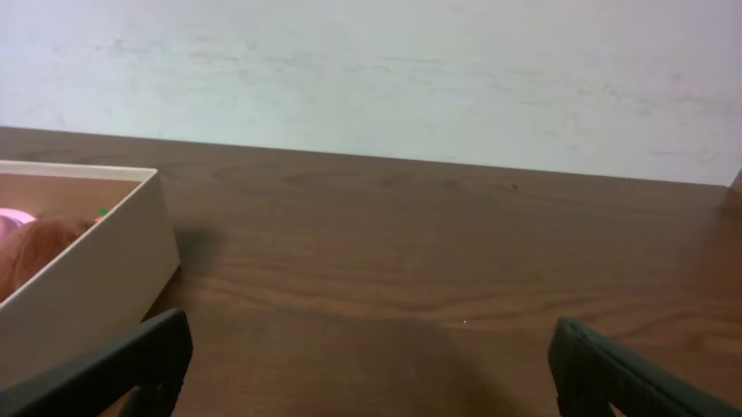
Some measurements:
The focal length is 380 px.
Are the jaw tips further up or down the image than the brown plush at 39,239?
down

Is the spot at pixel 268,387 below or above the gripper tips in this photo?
below

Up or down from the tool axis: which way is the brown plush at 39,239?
down

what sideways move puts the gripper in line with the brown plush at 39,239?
0.216 m left

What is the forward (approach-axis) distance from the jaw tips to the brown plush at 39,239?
~0.140 m

